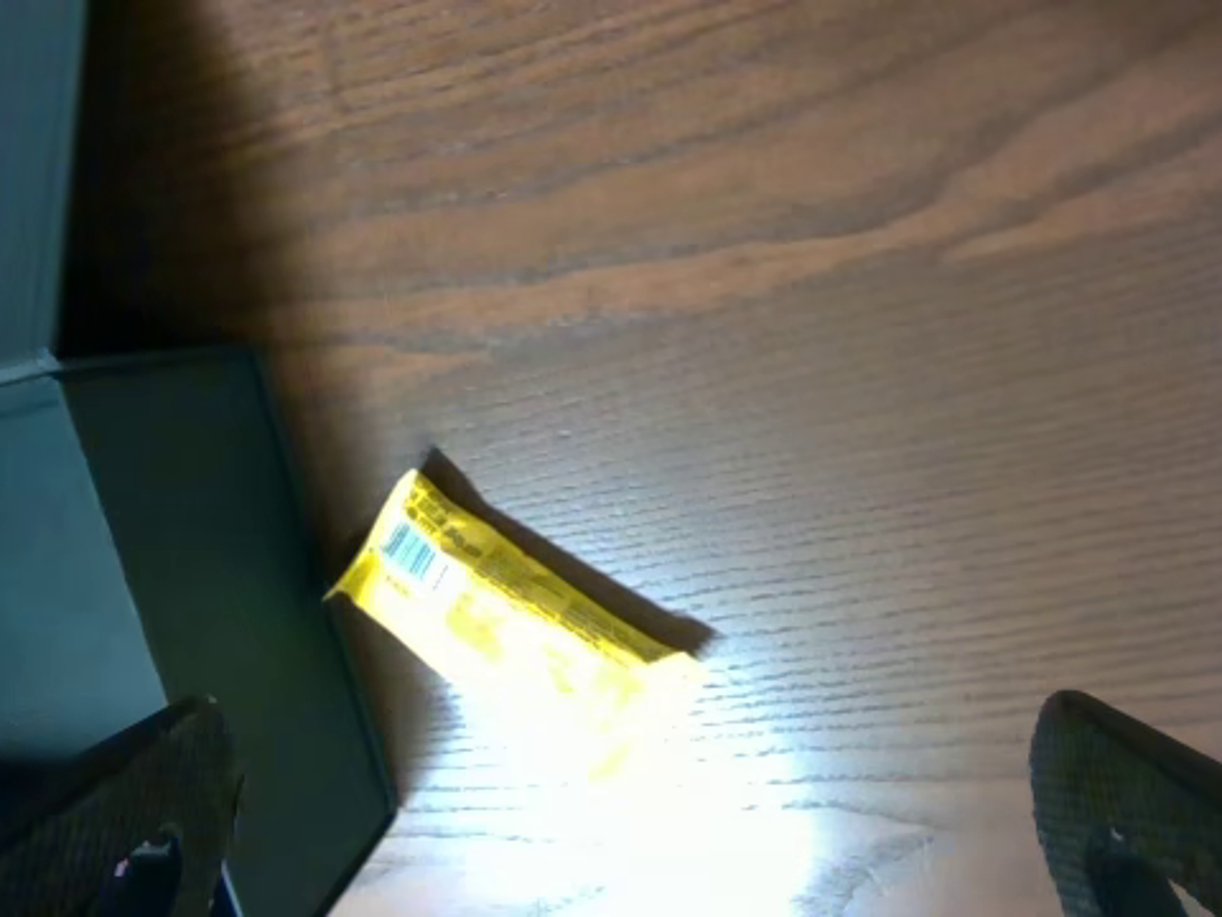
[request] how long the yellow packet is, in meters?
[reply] About 0.113 m
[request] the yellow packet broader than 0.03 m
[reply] Yep
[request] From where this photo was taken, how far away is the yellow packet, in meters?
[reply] About 0.263 m
